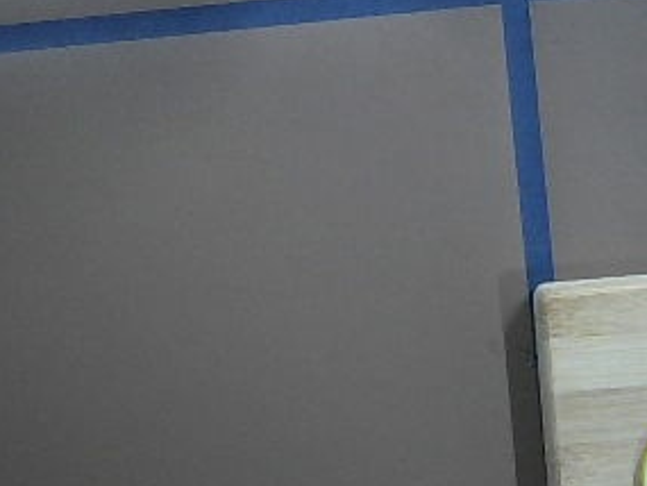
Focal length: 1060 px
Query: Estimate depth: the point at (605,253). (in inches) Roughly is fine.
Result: approximately 15 in
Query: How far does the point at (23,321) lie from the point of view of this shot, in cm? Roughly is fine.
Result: approximately 39 cm
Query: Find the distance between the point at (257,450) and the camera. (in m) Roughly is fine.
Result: approximately 0.39 m
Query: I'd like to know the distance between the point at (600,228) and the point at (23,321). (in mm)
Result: approximately 210 mm
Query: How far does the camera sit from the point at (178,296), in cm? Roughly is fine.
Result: approximately 39 cm
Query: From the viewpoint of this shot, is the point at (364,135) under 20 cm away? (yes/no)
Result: no
